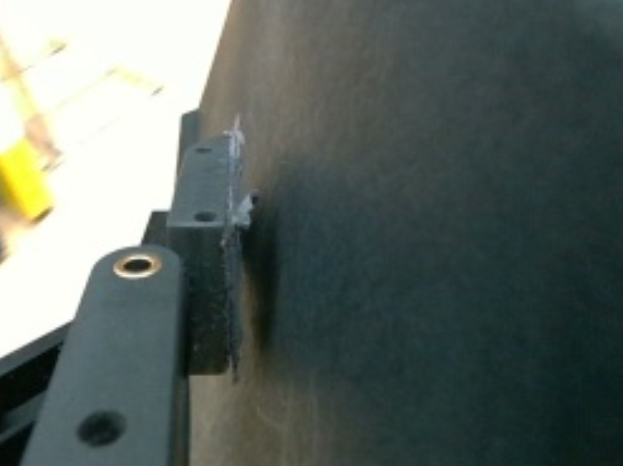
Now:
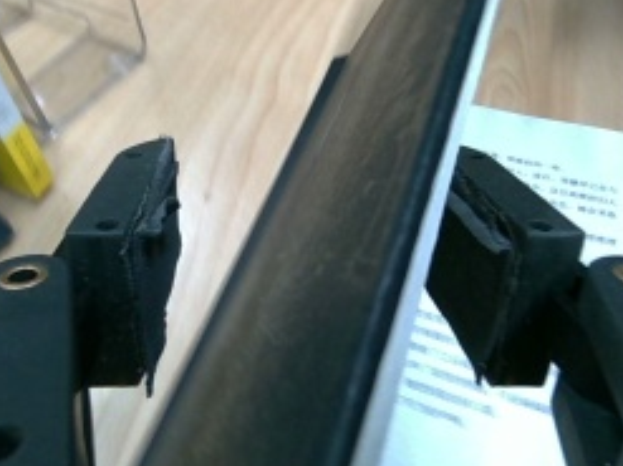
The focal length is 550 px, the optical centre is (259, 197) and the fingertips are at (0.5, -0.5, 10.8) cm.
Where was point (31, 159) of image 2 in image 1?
[30, 178]
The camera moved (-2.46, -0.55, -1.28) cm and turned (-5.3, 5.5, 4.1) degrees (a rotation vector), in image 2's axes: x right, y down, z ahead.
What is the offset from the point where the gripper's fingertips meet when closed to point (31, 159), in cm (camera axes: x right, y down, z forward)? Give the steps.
Match in image 1: (30, 178)
Lens distortion: small
Without the rotation = (30, 178) rotated by (5.3, -5.5, -4.1) degrees = (-39, 144)
Shift in x = -39 - 31 = -70 px
Pixels from centre = -39 - 259 = -298 px
Depth = (focal length * move right - pixels from centre * move ahead) / shift = (550 * (-2.46) - (-298) * (-1.28)) / (-70) = (-1353 - 381.44) / (-70) = -1734.44 / (-70) = 24.8 cm
Right of the camera = (x - centre x) * depth / focal length = (31 - 259) * 24.8 / 550 = -10.3 cm
Down from the camera = (y - centre y) * depth / focal length = (159 - 197) * 24.8 / 550 = -1.7 cm
Offset = (right, down, depth) - fingertips = (-10.3, -1.7, 24.8) - (0.5, -0.5, 10.8) = (-10.8, -1.2, 14.0) cm
Is that point where the fingertips would close? no
